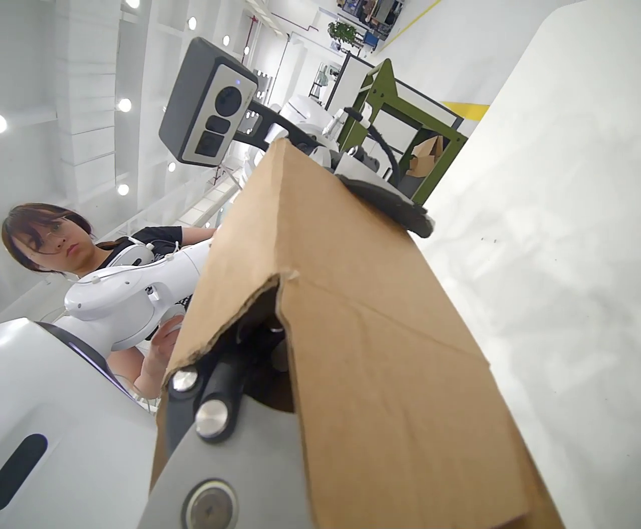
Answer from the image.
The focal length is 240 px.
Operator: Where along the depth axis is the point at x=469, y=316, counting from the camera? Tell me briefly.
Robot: Along the camera's viewing axis, the point at x=469, y=316 is 0.319 metres out.
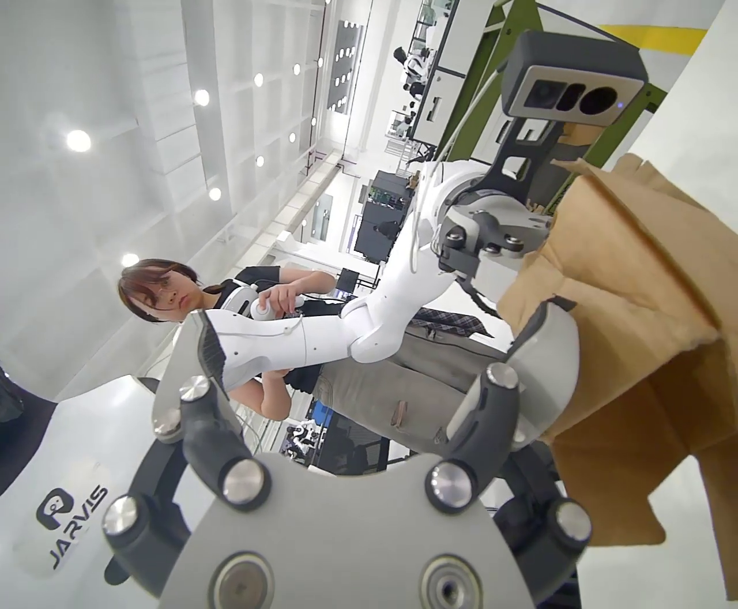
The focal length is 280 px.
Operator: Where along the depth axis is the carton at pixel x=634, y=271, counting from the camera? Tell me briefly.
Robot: Along the camera's viewing axis, the carton at pixel x=634, y=271 is 0.082 metres out.
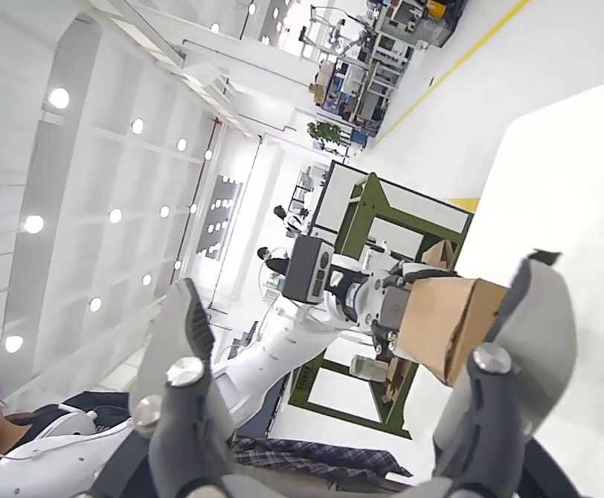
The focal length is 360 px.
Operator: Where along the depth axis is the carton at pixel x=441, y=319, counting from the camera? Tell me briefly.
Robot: Along the camera's viewing axis, the carton at pixel x=441, y=319 is 0.256 metres out.
